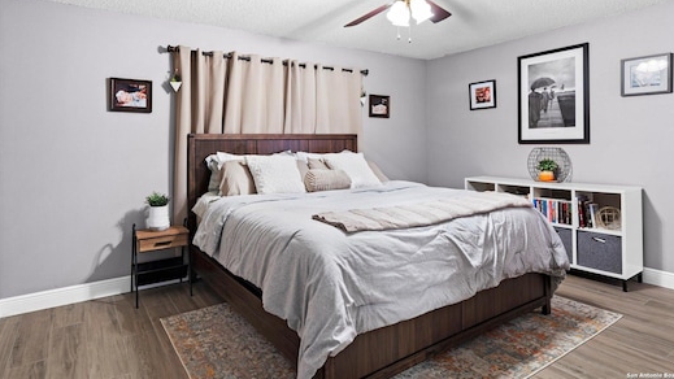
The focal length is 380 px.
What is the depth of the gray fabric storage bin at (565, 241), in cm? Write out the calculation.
Edge pixels: (556, 226), (573, 262)
True span ≈ 36.4 cm
Apparent span = √((573 − 556)² + (262 − 226)²) = 40 px
Depth = focal length × true span ÷ apparent span = 380 × 36.4 ÷ 40 = 345.8 cm
